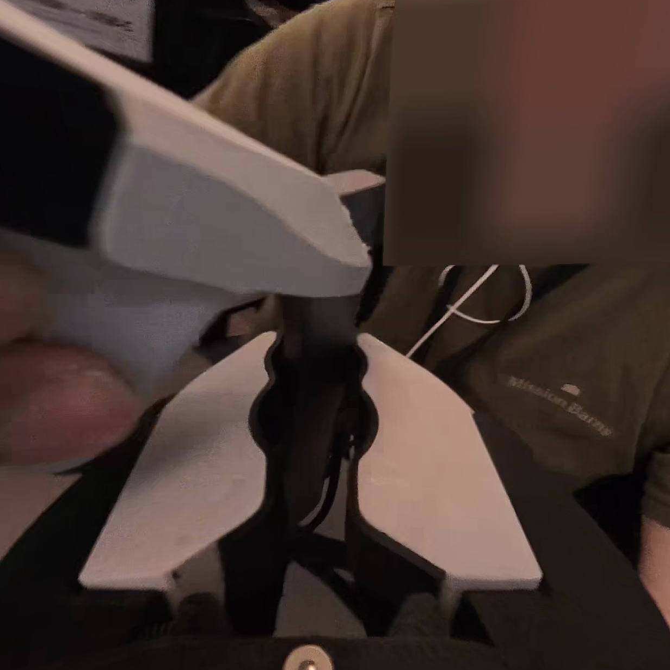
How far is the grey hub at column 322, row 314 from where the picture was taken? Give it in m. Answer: It's about 0.100 m away.
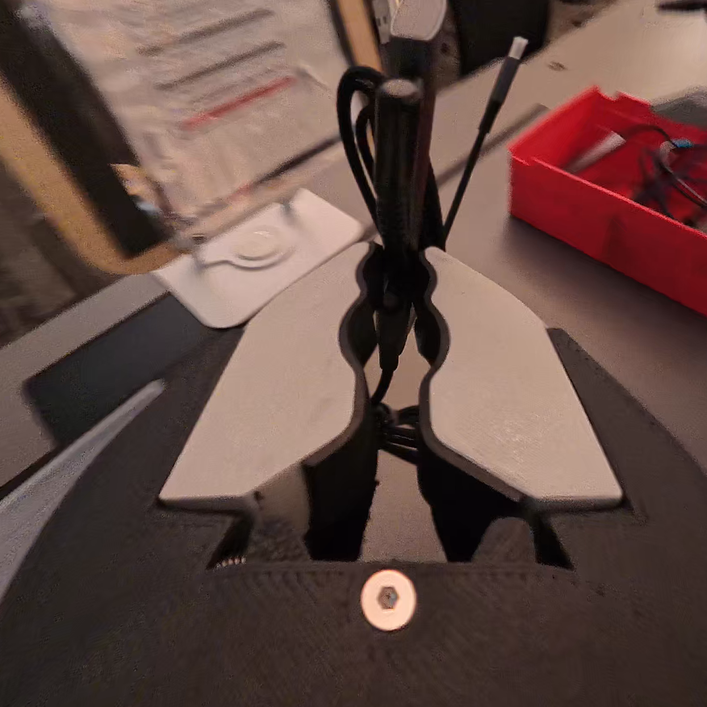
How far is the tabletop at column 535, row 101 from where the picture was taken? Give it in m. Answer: It's about 0.724 m away.
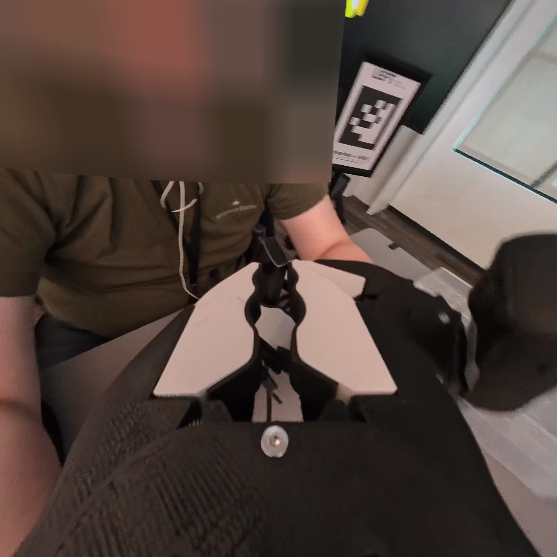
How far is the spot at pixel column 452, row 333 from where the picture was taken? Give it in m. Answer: It's about 0.143 m away.
